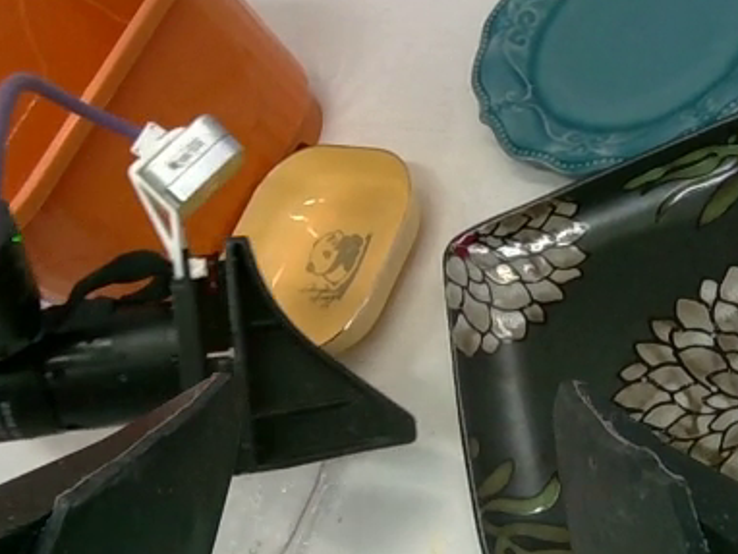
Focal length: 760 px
What's the distance to pixel <522, 475> from the camera position, in meters? Answer in JSON.
Answer:
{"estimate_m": 0.350}
Tell me the distance between pixel <667, 14> and pixel <522, 475>. [meters] Answer in JSON.
Answer:
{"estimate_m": 0.282}
How much distance separates the camera from pixel <667, 14>, in meters? Answer in JSON.
Answer:
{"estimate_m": 0.437}
Find the depth of pixel <572, 477>. [meters] Answer in JSON.
Answer:
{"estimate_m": 0.131}
Quick sanity check: pixel <480, 549> more than 0.6 m out from the camera? Answer in JSON.
Answer:
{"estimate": false}
please estimate depth for pixel <277, 27>
[meters] Answer in JSON.
Answer:
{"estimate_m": 0.701}
depth of pixel <406, 319>
[meters] Answer in JSON.
Answer:
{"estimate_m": 0.457}
Distance of pixel <711, 365> from the lens, in meters? Answer in JSON.
Answer:
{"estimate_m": 0.328}
